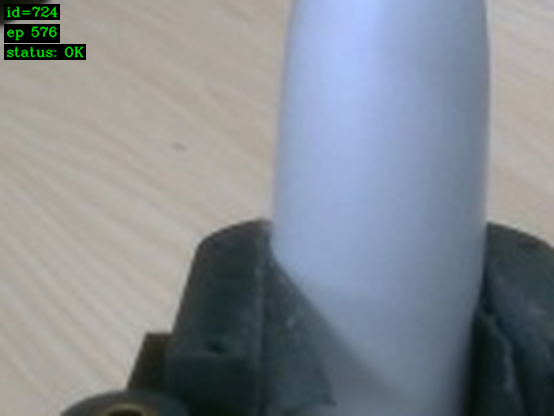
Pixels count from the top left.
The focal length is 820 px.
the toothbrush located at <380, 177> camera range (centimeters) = 8.3
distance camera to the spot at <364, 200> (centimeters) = 8.3
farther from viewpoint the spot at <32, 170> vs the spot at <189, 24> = spot at <189, 24>
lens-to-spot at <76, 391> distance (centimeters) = 31.1
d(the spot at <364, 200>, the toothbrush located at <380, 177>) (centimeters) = 0.3
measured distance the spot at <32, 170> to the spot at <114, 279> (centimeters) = 9.4
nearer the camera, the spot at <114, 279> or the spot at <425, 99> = spot at <425, 99>
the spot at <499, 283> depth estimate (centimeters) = 8.7
